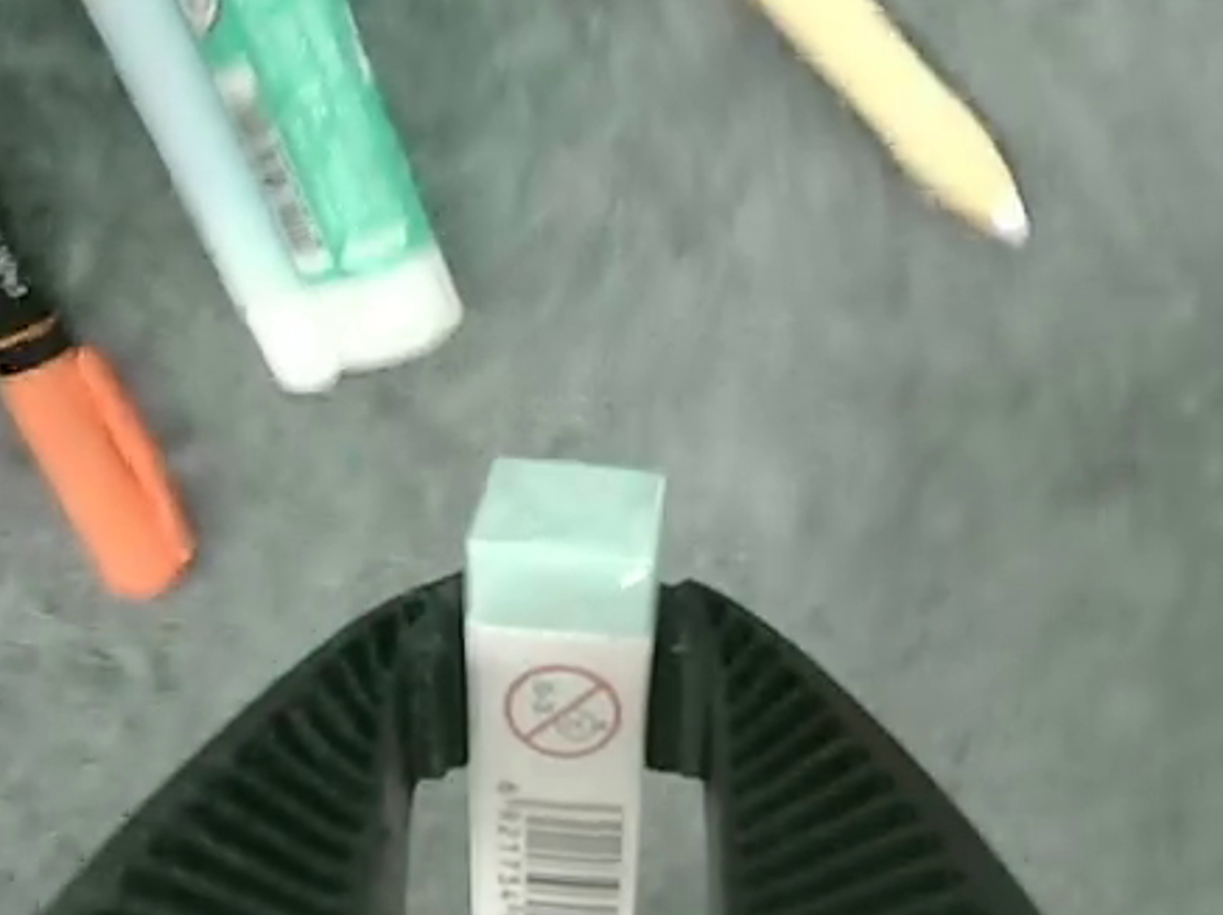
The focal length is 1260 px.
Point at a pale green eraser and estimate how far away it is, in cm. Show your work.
Location: (561, 541)
Endpoints: (468, 540), (655, 555)
Size in pixels = √((655 − 468)² + (555 − 540)²) = 188 px
Real size ≈ 1.7 cm
Distance = focal length × real size ÷ size in pixels = 1260 × 1.7 ÷ 188 = 11.4 cm
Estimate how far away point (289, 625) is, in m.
0.21
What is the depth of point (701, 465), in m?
0.20
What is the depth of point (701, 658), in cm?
12.0
